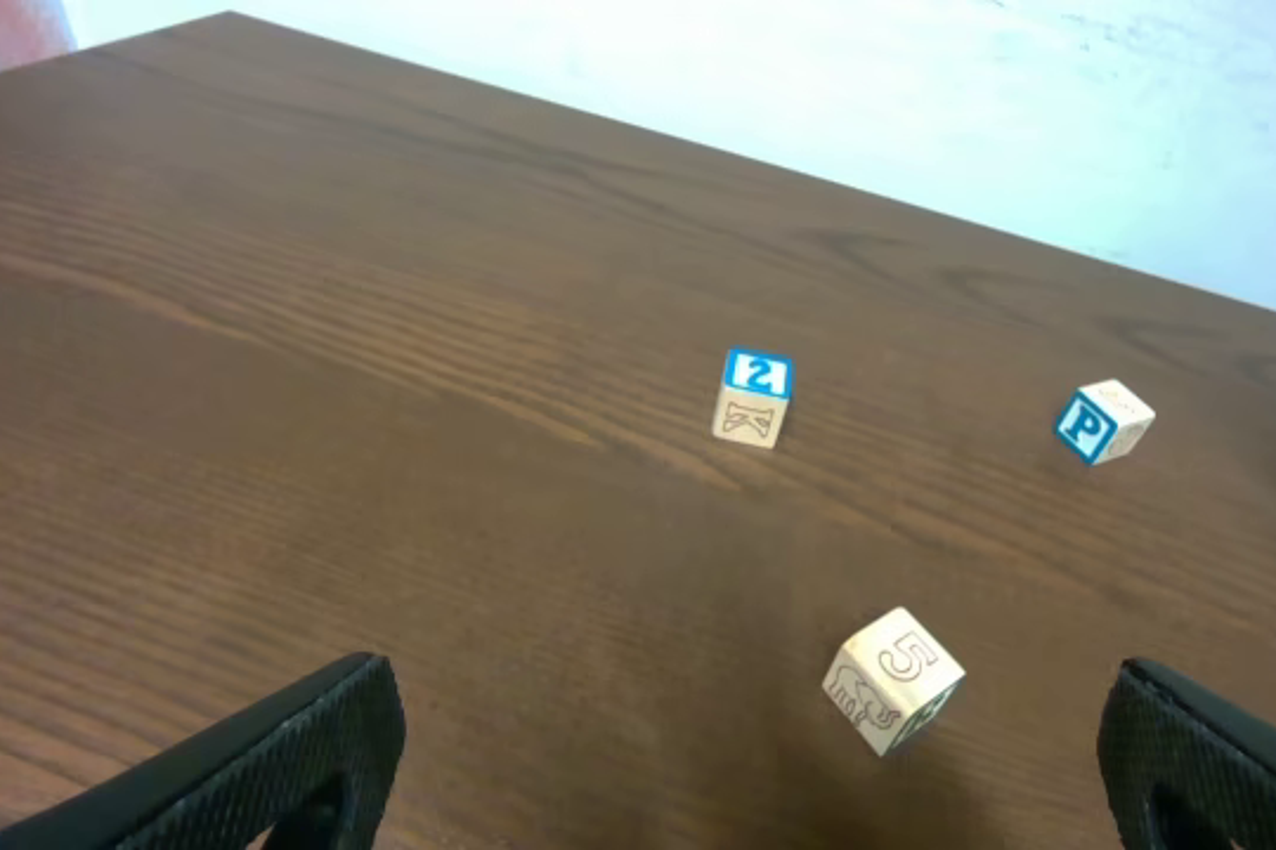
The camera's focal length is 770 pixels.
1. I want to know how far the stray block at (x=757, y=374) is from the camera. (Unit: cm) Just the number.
33.5
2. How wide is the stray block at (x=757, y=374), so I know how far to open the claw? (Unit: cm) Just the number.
2.8
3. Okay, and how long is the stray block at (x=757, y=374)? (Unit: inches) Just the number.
1.6
